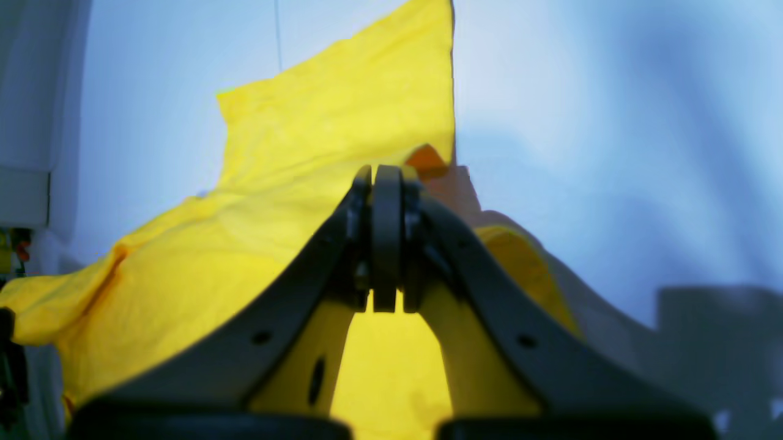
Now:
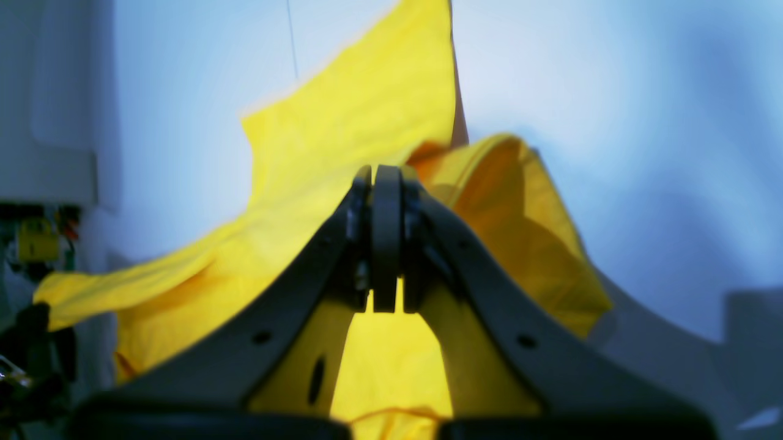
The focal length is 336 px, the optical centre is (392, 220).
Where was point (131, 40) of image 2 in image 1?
[104, 60]
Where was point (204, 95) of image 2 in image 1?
[183, 139]
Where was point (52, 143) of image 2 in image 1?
[4, 161]
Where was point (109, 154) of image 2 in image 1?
[69, 177]
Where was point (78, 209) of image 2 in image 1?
[30, 230]
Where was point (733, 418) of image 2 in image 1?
out of view
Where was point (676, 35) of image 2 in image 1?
[736, 202]
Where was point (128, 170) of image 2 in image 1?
[89, 201]
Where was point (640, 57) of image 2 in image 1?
[694, 217]
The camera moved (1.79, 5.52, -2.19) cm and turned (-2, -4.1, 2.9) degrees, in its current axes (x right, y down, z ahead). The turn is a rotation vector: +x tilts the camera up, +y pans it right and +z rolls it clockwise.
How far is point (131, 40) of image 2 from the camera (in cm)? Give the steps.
Match in image 1: (104, 60)
Lens distortion: small
With the camera's turn undone = (104, 60) rotated by (2, 4.1, -2.9) degrees = (132, 69)
Disparity in y = 69 − 40 = 29 px
Pixels from centre = 69 − 220 = -151 px
Depth = (focal length × move down − pixels from centre × move ahead) / disparity = (336 × 5.52 − (-151) × (-2.19)) / 29 = (1854.72 − 330.69) / 29 = 1524.03 / 29 = 52.6 cm
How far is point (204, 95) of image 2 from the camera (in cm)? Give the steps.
Match in image 1: (183, 139)
Lens distortion: small
With the camera's turn undone = (183, 139) rotated by (2, 4.1, -2.9) degrees = (209, 140)
Disparity in y = 140 − 95 = 45 px
Pixels from centre = 140 − 220 = -80 px
Depth = (focal length × move down − pixels from centre × move ahead) / disparity = (336 × 5.52 − (-80) × (-2.19)) / 45 = (1854.72 − 175.2) / 45 = 1679.52 / 45 = 37.3 cm
